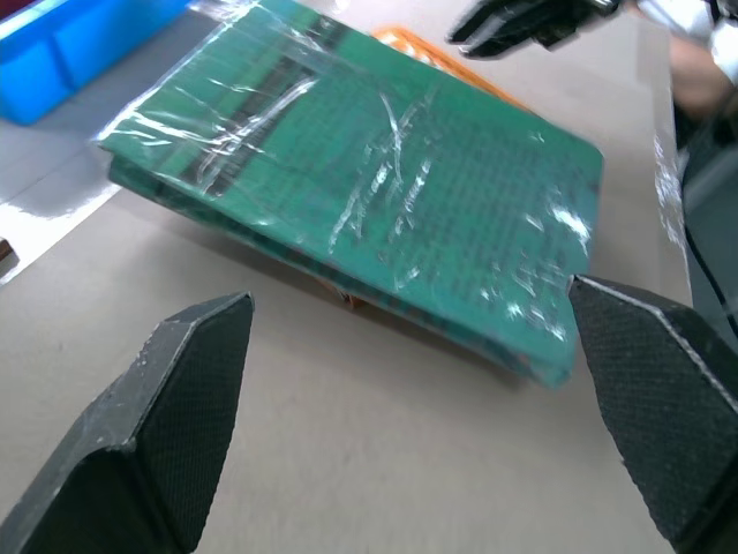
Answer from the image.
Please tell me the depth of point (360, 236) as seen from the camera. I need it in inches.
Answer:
8.5 in
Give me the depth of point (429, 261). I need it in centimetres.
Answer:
21.8 cm
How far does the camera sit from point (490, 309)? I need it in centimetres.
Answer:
21.1 cm
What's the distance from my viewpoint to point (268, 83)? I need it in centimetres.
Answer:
25.0 cm
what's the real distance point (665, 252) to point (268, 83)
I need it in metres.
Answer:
0.291 m
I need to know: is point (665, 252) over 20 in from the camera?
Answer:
no
